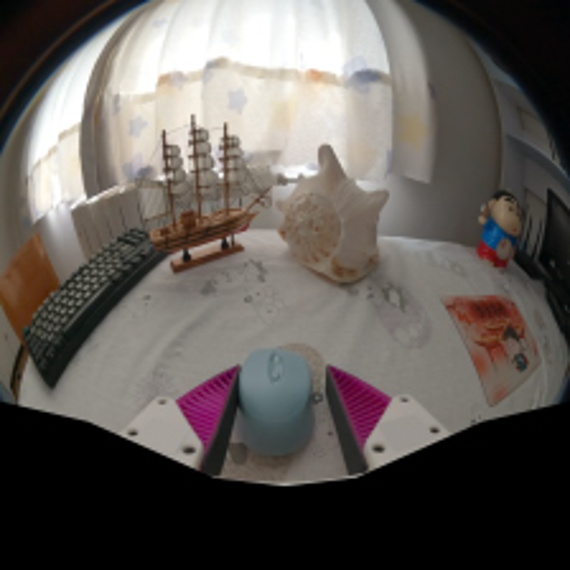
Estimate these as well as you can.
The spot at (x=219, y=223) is 6.3 centimetres above the tabletop.
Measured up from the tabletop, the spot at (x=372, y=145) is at 19.9 centimetres.
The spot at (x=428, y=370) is 0.0 centimetres above the tabletop.
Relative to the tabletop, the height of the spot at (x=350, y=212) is 9.6 centimetres.
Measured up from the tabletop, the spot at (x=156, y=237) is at 6.9 centimetres.
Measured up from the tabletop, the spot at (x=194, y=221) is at 7.4 centimetres.
